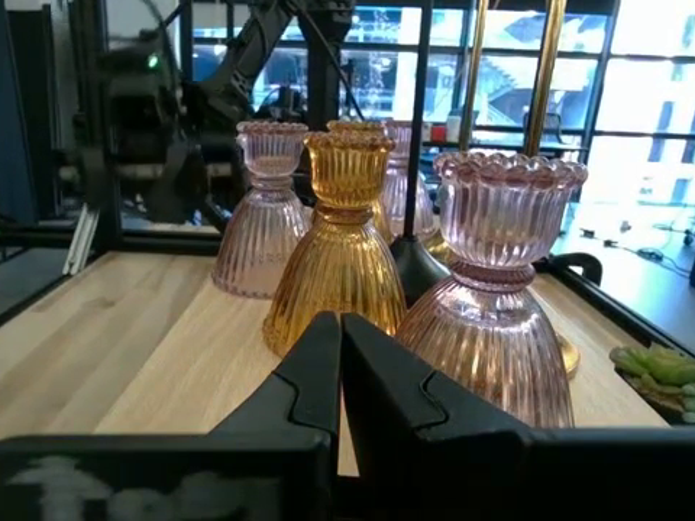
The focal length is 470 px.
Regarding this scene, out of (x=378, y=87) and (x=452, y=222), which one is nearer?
(x=452, y=222)

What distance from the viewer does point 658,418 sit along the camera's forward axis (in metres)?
0.178

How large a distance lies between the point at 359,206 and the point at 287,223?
81 mm

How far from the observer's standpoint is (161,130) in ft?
1.455

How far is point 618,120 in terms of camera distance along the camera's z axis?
4662mm

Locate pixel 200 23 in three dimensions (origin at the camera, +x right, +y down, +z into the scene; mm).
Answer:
(-1202, -1936, 3719)

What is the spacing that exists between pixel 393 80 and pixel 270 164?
449.8cm

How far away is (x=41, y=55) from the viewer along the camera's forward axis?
3.200 meters

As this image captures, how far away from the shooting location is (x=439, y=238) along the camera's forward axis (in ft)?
1.125

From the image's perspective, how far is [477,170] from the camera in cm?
12.0

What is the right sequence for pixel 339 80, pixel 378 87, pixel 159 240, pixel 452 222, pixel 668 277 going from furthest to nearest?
pixel 378 87, pixel 668 277, pixel 159 240, pixel 339 80, pixel 452 222

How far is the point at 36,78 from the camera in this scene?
10.581 ft

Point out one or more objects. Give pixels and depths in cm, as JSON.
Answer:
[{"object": "pink holder", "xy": [501, 290], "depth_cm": 13.4}, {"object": "amber holder", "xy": [340, 238], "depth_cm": 19.7}]

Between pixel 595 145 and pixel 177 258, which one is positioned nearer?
pixel 177 258

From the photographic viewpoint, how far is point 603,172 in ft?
15.662

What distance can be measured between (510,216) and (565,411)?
2.43 inches

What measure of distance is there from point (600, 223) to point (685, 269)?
0.997 meters

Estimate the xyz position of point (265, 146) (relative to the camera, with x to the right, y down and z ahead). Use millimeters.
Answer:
(-44, -60, 247)
